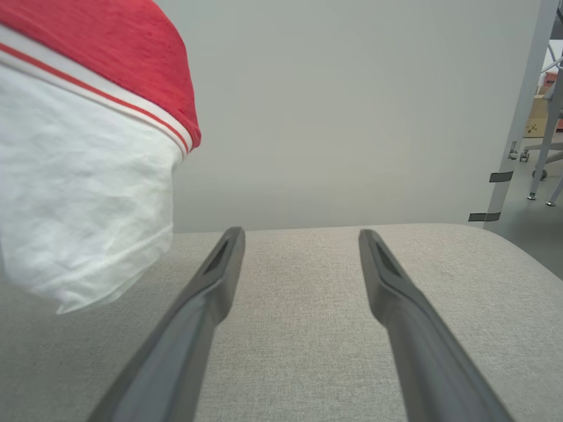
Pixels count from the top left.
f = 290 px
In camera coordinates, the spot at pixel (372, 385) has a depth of 21.9 cm.
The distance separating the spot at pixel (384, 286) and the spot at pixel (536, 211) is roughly 171.2 cm.
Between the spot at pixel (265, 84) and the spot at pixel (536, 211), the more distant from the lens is the spot at pixel (536, 211).
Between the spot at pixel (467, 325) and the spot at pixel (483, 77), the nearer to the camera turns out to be the spot at pixel (467, 325).
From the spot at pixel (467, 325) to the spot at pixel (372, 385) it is 11.9 cm.
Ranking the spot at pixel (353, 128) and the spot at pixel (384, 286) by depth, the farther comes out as the spot at pixel (353, 128).
